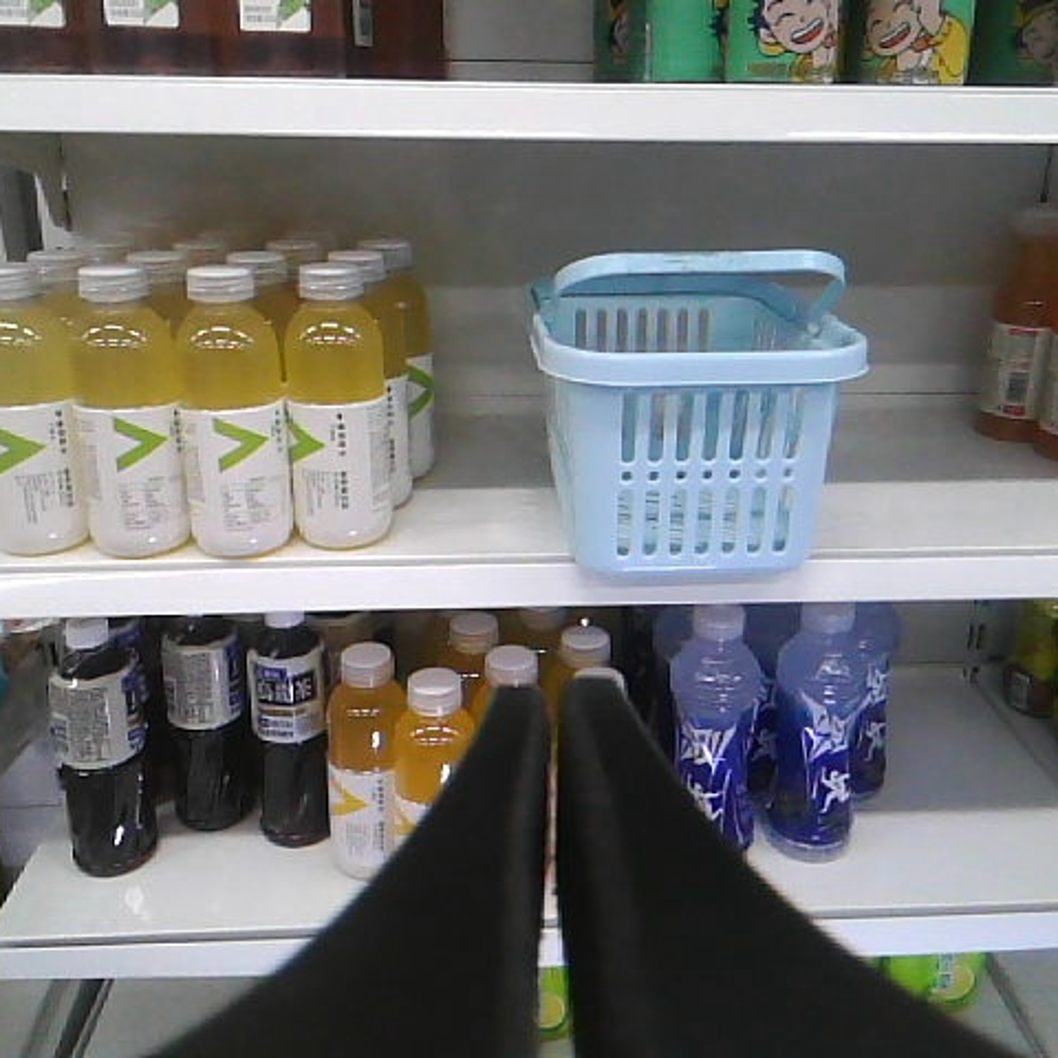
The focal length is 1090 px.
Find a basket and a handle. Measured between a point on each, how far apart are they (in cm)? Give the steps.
Basket: pixel (691, 369), depth ~ 60.9 cm
Handle: pixel (719, 263), depth ~ 62.4 cm
Gap in the image plane ~ 6.5 cm
Depth gap = 62.4 - 60.9 = 1.5 cm
Distance = sqrt(gap in the image plane**2 + depth gap**2) = sqrt(6.5**2 + 1.5**2) = 6.7 cm
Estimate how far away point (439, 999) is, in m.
0.062
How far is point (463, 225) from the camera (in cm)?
99.3
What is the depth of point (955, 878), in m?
0.874
